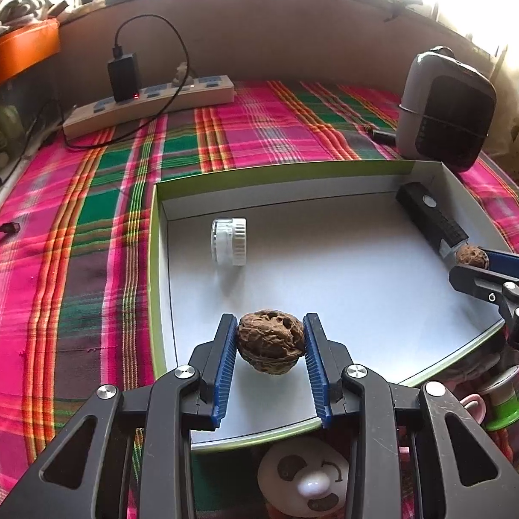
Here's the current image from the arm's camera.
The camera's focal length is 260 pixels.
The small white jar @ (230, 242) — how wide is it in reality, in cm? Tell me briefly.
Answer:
For the small white jar @ (230, 242), the width is 1.9 cm.
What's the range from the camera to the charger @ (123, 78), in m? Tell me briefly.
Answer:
The charger @ (123, 78) is at a depth of 0.254 m.
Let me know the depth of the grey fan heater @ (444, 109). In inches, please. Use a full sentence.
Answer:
The grey fan heater @ (444, 109) appears at a camera distance of 7.5 in.
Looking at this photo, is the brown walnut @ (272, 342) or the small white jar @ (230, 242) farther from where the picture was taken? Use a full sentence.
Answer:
Between the brown walnut @ (272, 342) and the small white jar @ (230, 242), the greater distance from the camera belongs to the small white jar.
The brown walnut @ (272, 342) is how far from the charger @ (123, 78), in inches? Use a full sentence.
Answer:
A string stretched from the charger @ (123, 78) to the brown walnut @ (272, 342) would measure 14.5 in.
